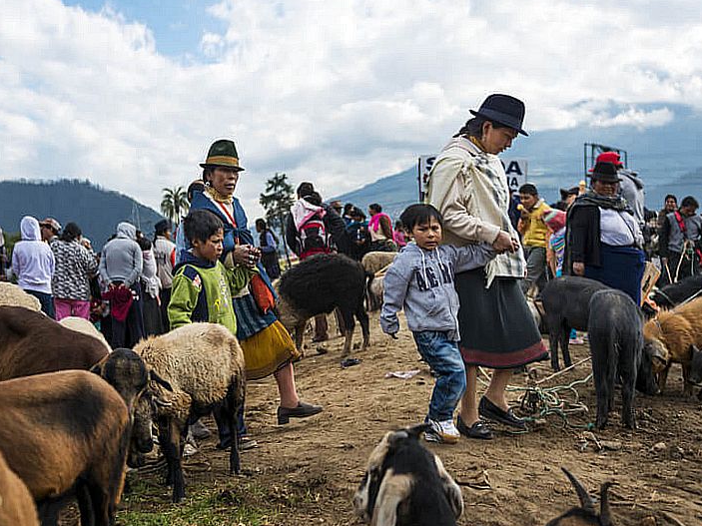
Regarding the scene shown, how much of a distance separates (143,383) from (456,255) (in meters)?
2.62

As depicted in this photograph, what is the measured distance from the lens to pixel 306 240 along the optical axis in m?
11.1

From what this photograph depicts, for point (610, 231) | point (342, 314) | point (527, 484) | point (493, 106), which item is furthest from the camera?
point (342, 314)

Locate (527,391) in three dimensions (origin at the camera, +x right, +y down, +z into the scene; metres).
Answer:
(1.51, 1.11, 6.19)

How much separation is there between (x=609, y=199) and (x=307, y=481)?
13.1 ft

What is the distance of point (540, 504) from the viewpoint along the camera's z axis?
4.13m

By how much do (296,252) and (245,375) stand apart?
6.45 meters

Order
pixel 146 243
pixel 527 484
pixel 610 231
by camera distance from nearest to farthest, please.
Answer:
pixel 527 484
pixel 610 231
pixel 146 243

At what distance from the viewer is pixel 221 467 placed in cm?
492

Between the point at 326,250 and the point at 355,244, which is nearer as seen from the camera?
the point at 326,250

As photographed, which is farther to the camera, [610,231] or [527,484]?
[610,231]

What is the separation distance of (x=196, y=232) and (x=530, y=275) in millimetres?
7308

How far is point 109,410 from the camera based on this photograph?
2687 mm

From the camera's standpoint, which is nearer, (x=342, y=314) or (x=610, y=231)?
(x=610, y=231)

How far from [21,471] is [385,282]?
3.10 m

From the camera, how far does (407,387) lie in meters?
7.32

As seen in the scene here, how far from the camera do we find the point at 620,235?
6.79 m

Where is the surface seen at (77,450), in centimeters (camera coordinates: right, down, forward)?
(-99, 68, 250)

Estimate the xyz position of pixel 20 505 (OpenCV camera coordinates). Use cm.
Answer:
(-95, 70, 198)

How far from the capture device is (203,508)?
412 cm

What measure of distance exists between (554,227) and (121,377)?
346 inches

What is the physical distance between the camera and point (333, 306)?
33.1ft

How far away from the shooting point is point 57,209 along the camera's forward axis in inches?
1375
